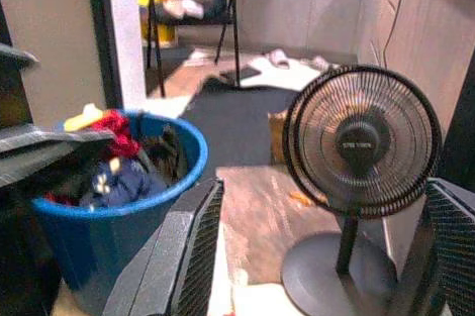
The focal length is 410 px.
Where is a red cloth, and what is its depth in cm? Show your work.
Pixel: (123, 146)
Opposite edges: (104, 116), (134, 155)
Span in pixels = √((134 - 104)² + (155 - 116)²) = 49 px
Real span ≈ 8.9 cm
Depth = focal length · real span / span in pixels = 410 · 8.9 / 49 = 74.5 cm
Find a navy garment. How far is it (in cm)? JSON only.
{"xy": [123, 187], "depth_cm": 64.9}
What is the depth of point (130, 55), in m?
1.501
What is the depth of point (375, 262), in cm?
113.6
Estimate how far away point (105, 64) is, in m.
1.370
